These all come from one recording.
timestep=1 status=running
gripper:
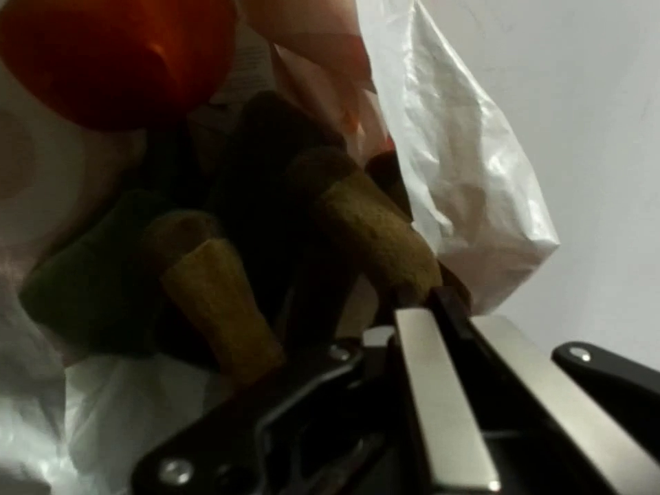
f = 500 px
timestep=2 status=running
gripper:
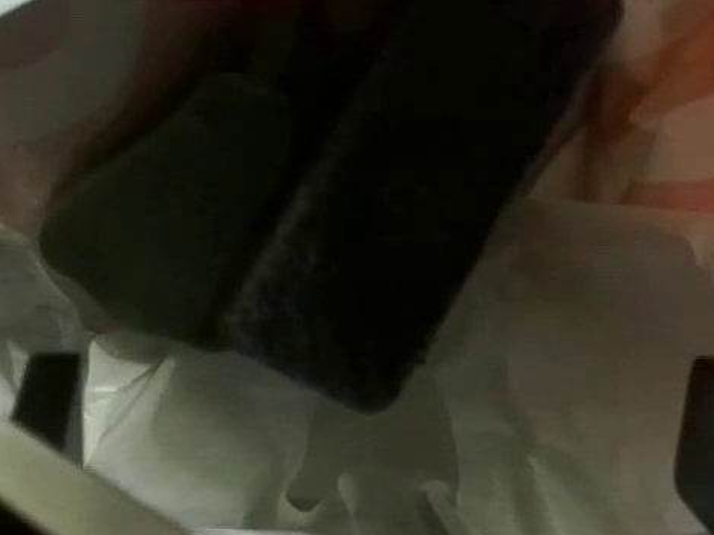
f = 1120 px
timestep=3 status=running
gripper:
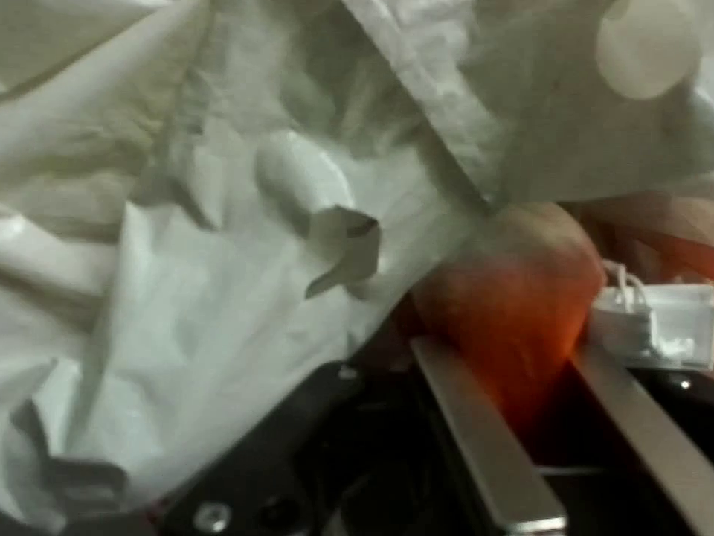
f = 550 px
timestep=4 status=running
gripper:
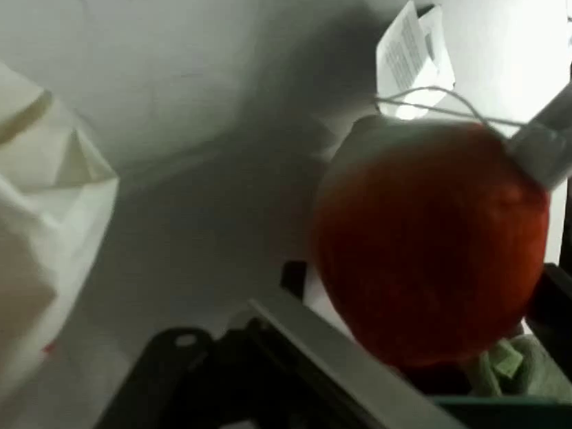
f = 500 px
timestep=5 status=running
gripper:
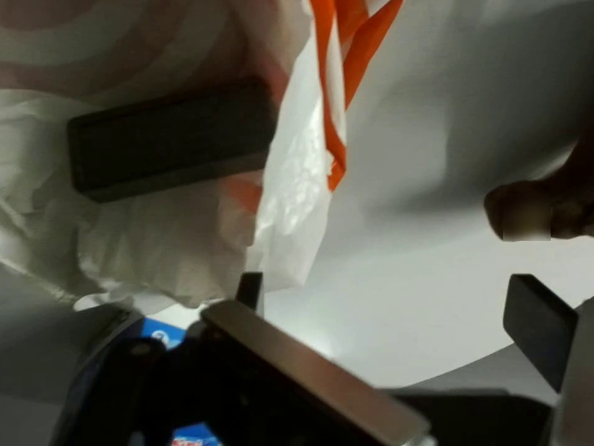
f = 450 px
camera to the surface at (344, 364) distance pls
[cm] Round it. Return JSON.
{"result_cm": 55}

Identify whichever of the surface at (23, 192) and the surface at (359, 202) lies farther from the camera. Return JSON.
{"result": "surface at (359, 202)"}

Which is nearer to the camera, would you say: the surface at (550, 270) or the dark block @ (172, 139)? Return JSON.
{"result": "dark block @ (172, 139)"}

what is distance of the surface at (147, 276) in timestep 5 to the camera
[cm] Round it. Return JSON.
{"result_cm": 28}

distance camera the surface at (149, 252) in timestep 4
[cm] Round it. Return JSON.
{"result_cm": 16}

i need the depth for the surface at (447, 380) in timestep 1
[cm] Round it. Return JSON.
{"result_cm": 10}

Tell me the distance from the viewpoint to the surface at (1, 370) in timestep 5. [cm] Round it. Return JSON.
{"result_cm": 54}

